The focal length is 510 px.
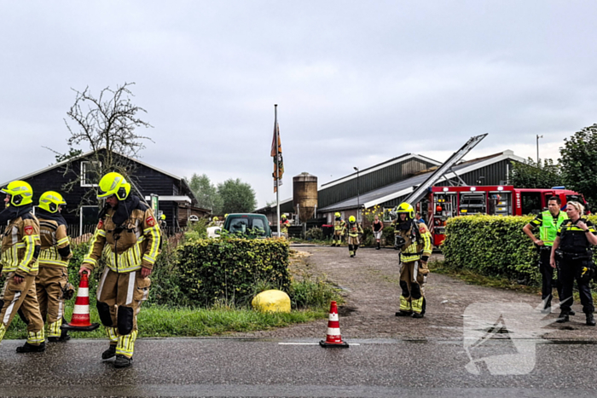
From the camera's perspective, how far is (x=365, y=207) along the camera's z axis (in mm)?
32219

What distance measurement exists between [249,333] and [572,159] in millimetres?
19013

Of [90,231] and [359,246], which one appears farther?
[359,246]

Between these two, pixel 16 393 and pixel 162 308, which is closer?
pixel 16 393

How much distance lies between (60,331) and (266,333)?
2689mm

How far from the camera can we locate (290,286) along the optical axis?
9844 mm

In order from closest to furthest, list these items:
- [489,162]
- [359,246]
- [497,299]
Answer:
[497,299] < [359,246] < [489,162]

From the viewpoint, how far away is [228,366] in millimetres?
5250

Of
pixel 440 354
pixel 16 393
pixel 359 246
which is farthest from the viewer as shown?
pixel 359 246

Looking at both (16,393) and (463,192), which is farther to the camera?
(463,192)

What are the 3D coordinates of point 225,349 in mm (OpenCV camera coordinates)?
(-853, 1765, 6012)

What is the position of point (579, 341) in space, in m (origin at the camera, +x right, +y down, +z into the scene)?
(3.64, 1.85, 6.66)

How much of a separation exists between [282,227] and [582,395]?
31.6 meters

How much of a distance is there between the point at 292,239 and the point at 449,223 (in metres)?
23.1

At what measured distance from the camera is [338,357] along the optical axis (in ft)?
18.6

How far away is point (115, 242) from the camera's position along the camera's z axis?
5.38 metres

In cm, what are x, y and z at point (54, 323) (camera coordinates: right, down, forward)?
(-312, 159, 657)

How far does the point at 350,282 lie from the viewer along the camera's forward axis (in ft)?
41.8

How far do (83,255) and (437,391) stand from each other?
8148 mm

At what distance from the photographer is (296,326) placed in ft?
25.0

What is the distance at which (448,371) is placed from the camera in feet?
16.9

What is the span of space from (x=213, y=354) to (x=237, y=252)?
3.80 meters

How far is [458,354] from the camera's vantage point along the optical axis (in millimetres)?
5871
